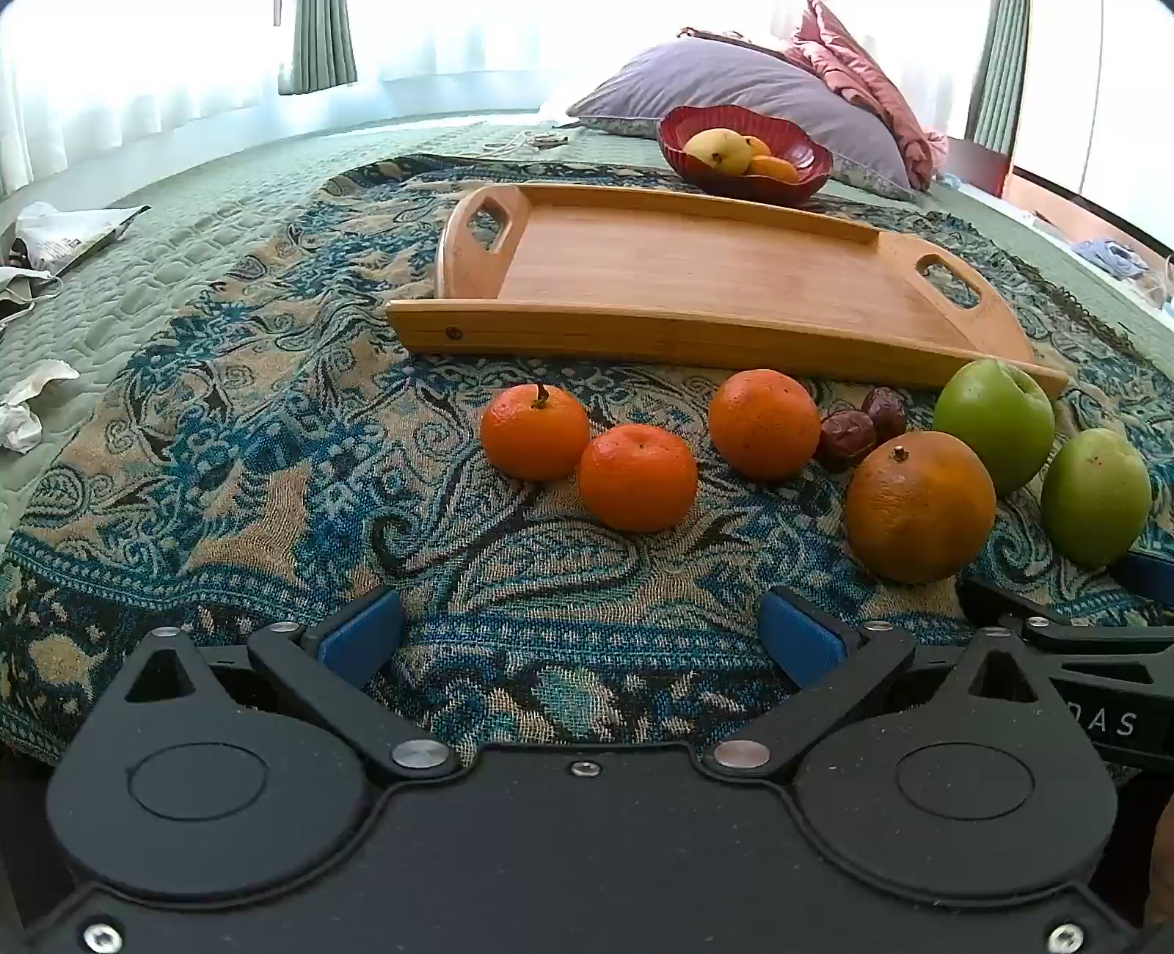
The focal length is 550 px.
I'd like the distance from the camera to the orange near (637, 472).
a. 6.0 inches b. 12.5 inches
a
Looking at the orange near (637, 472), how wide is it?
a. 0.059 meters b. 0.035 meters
b
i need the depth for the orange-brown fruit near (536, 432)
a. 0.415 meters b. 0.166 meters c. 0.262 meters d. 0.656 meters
b
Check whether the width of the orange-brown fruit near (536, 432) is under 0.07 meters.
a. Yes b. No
a
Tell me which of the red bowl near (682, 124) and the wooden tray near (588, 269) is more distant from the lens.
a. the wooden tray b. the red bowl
b
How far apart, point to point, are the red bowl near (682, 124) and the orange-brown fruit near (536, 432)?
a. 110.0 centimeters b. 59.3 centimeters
b
